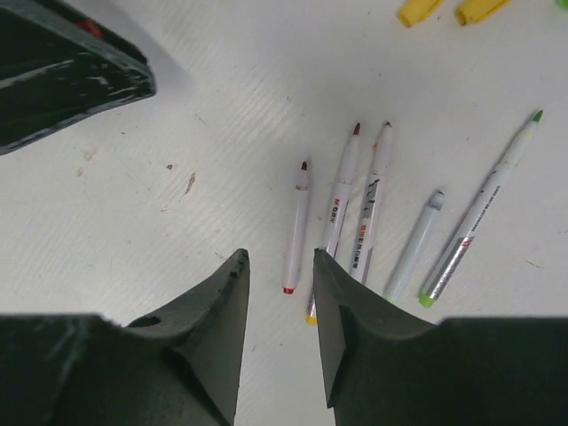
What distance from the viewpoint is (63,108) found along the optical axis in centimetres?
14.1

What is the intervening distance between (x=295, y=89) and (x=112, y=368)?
19.0 centimetres

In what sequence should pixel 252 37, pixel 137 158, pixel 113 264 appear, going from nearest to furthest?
pixel 252 37, pixel 137 158, pixel 113 264

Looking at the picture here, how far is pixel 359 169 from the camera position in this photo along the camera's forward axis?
8.32 inches

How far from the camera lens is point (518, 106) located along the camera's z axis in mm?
199

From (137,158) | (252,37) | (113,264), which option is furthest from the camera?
(113,264)

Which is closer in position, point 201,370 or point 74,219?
point 201,370

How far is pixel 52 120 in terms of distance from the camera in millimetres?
139

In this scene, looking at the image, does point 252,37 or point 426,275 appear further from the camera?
point 426,275

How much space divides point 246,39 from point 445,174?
0.14 meters

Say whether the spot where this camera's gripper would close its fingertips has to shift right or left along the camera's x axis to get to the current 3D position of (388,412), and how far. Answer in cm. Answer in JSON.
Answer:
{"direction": "right", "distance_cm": 1.8}

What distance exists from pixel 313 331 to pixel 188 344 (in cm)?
20.4

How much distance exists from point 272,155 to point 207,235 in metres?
0.07

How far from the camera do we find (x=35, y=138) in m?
0.14

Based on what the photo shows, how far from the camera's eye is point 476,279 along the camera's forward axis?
9.01 inches

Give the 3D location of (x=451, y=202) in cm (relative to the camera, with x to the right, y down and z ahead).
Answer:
(10.4, -0.8, 21.5)

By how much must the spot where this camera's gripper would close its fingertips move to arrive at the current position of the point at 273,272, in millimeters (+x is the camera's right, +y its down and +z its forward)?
(-6, 21, 86)

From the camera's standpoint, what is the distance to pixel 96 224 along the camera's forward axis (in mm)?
233

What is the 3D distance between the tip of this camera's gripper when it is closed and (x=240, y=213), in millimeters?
83

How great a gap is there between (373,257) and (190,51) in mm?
170

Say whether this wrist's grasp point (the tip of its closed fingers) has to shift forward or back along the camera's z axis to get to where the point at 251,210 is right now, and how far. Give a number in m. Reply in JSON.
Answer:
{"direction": "forward", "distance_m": 0.075}

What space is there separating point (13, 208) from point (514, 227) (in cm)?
33.1

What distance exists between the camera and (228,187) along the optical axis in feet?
0.72

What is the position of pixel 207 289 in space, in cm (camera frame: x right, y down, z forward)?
(-2.2, 2.1, 9.7)

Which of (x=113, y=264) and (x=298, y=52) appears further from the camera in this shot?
(x=113, y=264)

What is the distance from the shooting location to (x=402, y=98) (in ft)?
0.66

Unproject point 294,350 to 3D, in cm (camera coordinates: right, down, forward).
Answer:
(0.6, 9.8, 25.1)
